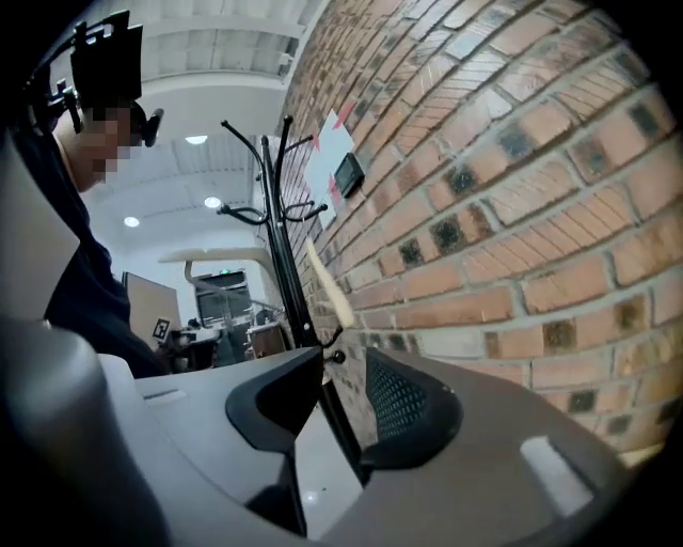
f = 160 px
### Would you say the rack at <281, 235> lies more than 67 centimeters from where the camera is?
no

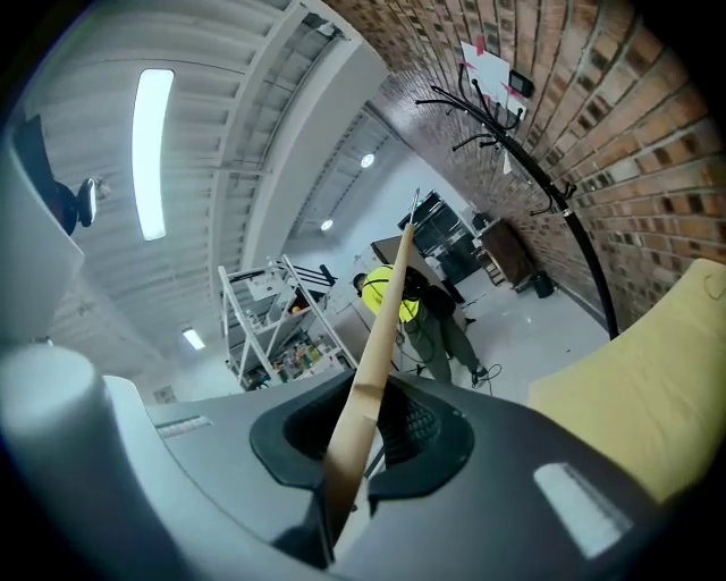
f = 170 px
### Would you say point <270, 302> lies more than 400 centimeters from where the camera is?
no

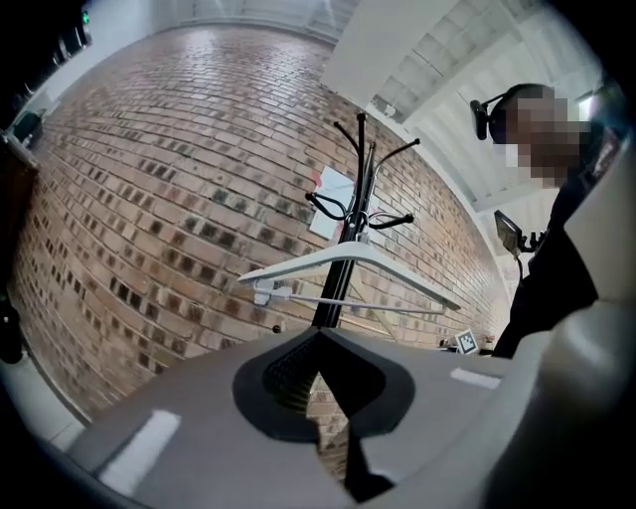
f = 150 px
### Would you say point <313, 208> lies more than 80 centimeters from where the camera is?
no

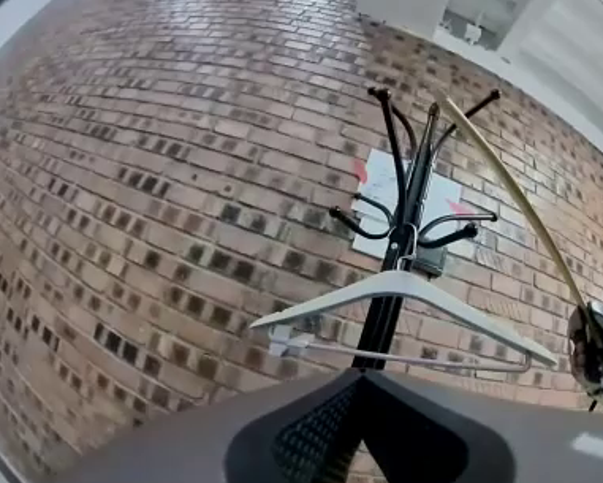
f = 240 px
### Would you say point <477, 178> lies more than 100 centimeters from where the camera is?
no

